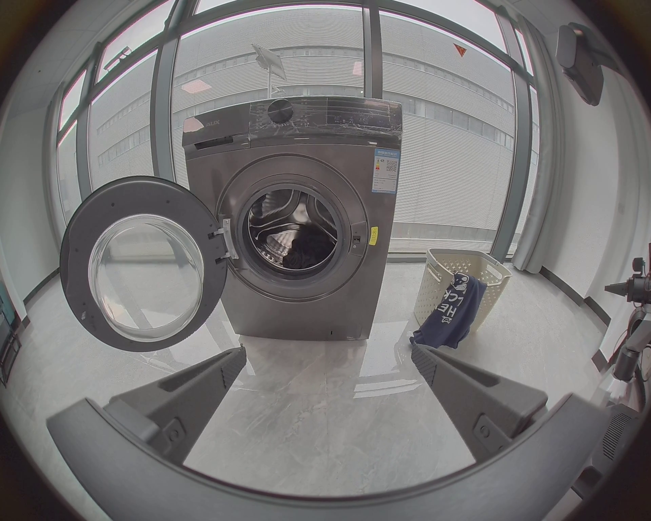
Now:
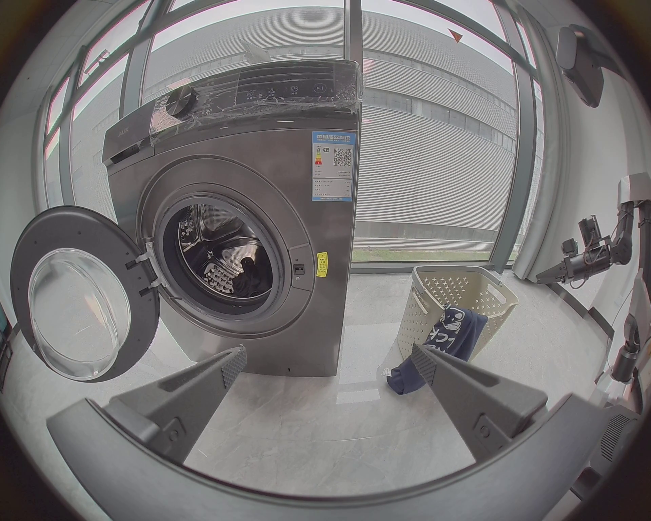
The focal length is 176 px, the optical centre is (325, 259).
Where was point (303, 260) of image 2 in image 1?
[360, 233]
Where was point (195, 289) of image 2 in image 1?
[257, 262]
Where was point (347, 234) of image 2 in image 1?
[391, 217]
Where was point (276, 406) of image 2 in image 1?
[320, 366]
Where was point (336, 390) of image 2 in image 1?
[368, 351]
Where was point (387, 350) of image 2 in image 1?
[406, 321]
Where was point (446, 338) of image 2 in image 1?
[456, 297]
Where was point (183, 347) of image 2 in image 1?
[232, 318]
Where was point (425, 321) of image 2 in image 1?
[439, 288]
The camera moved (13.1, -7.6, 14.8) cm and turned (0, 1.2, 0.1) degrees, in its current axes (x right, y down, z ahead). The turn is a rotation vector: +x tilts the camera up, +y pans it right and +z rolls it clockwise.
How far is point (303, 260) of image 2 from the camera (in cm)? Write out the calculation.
In image 1: (360, 233)
Lens distortion: small
Without the rotation = (360, 233) rotated by (0, -1.2, -0.1) degrees = (356, 233)
Disparity in x = 356 - 303 = 53 px
Pixels from centre = 356 - 325 = 31 px
Depth = (focal length · move right - pixels from centre · move ahead) / disparity = (176 · 13.1 - 31 · 14.8) / 53 = (2305.6 - 458.8) / 53 = 1846.8 / 53 = 34.8 cm
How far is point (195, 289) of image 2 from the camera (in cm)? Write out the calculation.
In image 1: (257, 262)
Lens distortion: too large to triangulate
Depth ≈ 42.5 cm
